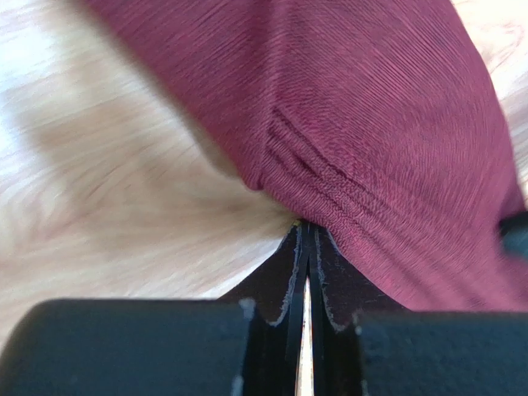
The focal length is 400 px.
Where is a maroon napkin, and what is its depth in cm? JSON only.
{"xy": [311, 50], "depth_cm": 12.9}
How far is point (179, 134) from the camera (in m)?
0.118
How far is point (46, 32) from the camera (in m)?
0.093
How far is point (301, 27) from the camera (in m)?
0.125
